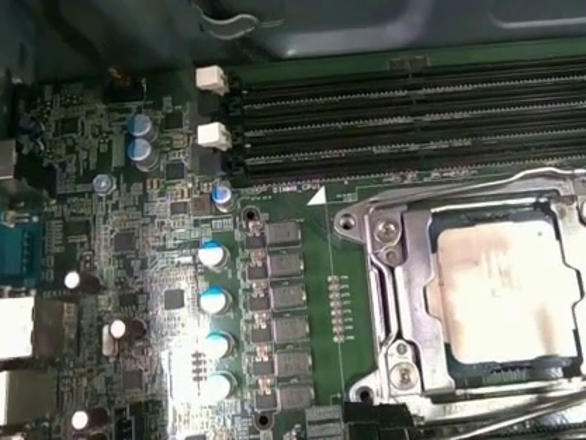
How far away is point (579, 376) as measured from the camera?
0.547ft

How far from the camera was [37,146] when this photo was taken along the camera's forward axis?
8.08 inches

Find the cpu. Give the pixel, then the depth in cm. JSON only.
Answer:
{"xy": [510, 290], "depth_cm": 17.2}

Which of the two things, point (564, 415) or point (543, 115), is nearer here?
point (564, 415)

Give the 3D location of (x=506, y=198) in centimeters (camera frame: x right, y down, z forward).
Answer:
(7.2, -0.7, 18.2)

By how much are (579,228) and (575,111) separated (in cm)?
4.3

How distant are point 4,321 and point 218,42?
0.110 m

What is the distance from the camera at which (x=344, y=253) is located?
0.615ft

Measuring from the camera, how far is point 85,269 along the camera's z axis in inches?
7.65

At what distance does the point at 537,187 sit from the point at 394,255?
5.5 cm

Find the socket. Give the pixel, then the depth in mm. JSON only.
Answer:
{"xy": [387, 238], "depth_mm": 182}

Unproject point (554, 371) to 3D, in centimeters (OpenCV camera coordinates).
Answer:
(8.2, 4.8, 16.8)

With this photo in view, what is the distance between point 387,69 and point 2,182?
133mm

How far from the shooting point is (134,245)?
0.639ft

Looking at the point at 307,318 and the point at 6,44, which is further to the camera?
the point at 307,318

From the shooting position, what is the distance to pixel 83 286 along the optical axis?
0.603 feet

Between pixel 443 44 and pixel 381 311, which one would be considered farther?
pixel 443 44

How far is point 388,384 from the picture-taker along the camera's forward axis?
0.569 ft

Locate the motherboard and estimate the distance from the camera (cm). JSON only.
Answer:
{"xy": [107, 151], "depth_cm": 20.4}

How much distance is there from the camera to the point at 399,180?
0.627 feet
